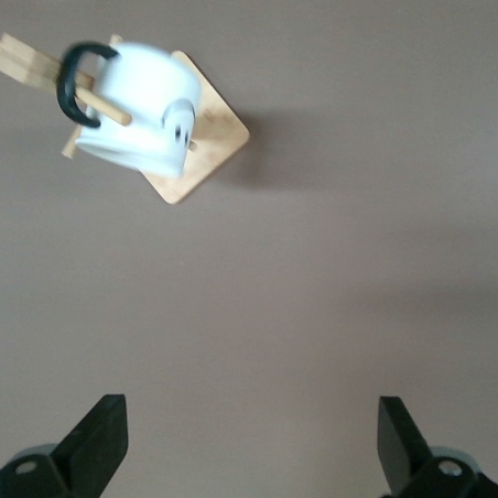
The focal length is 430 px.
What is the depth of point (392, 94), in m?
0.588
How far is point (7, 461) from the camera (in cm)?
73.8
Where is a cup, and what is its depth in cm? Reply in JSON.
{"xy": [140, 79], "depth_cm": 33.3}
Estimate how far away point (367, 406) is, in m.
0.657
